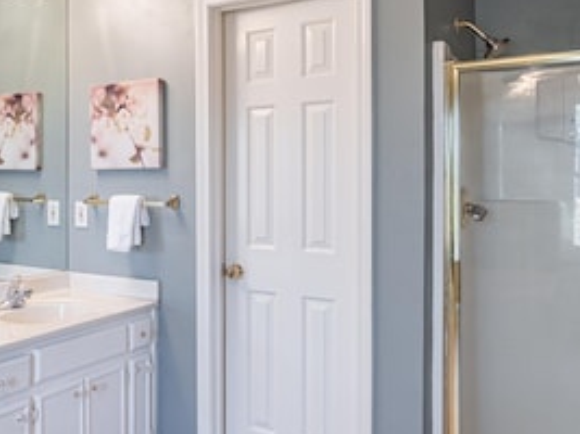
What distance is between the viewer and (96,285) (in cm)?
314

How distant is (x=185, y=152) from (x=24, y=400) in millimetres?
1245

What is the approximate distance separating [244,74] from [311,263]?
840 mm

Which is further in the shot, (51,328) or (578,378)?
(578,378)

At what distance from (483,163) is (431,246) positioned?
1.50 feet

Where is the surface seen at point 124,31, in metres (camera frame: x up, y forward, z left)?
(0.83, 3.08, 0.74)

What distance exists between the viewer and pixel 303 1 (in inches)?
114

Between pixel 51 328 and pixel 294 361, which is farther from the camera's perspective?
pixel 294 361

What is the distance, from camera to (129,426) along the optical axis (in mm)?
2832

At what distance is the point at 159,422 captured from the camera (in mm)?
3045

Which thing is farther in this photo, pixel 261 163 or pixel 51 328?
pixel 261 163

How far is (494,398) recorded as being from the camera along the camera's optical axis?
9.65 feet

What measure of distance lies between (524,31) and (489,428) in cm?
173

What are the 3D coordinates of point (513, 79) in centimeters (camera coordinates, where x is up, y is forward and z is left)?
(50, 285, -79)

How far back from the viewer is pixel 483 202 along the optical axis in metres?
2.97

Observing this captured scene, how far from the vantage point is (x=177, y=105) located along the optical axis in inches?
118

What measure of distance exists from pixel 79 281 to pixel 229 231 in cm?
76

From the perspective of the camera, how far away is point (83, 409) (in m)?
2.56

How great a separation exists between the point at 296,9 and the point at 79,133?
1.11 meters

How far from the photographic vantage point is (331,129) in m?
2.84

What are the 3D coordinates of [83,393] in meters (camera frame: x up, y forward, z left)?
(-0.68, 2.56, 0.78)
